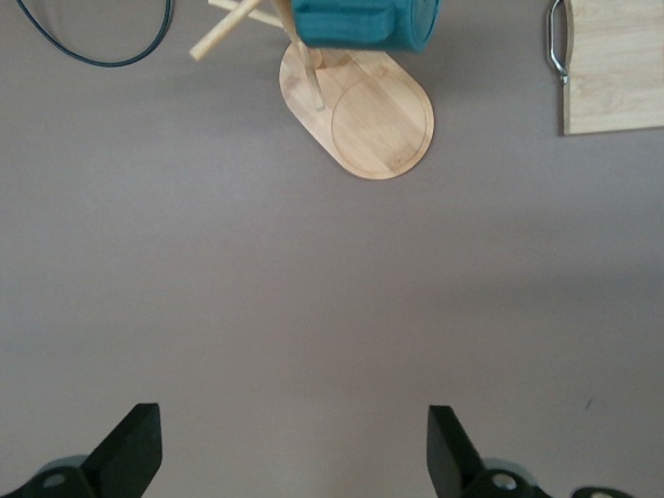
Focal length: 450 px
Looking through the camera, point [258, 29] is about 58.4 cm away.
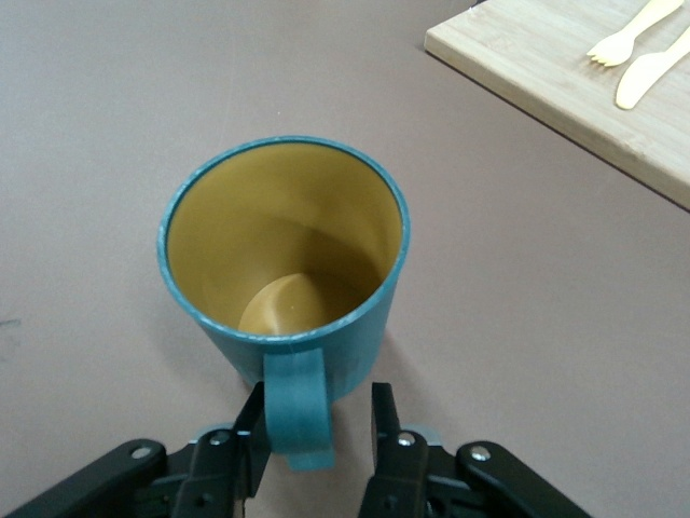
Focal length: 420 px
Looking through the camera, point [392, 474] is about 9.7 cm away.
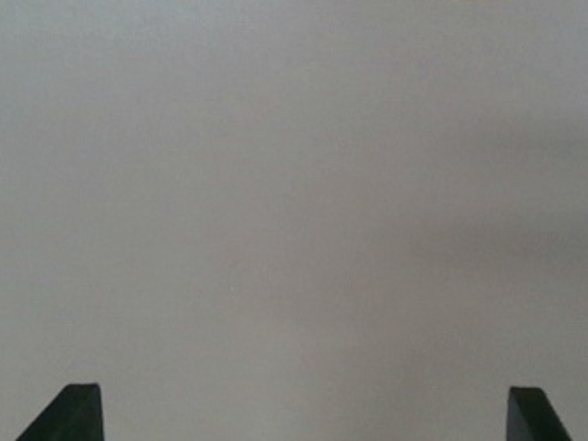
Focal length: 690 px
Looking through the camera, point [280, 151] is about 62.7 cm away.
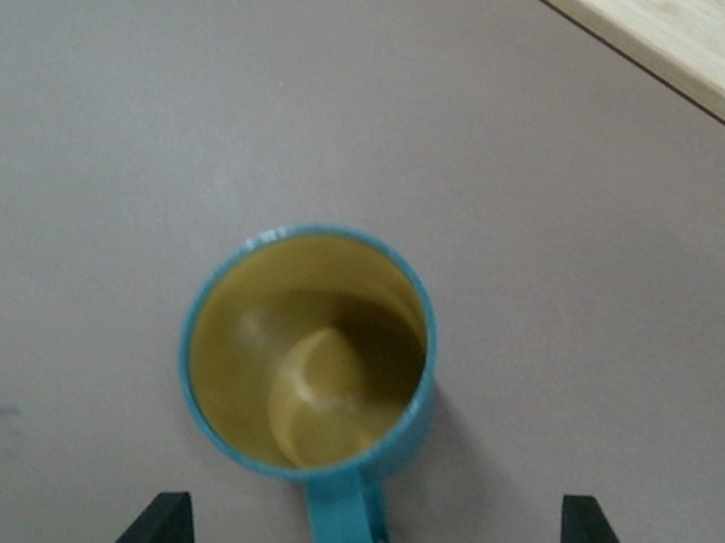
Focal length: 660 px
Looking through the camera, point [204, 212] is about 34.7 cm away.
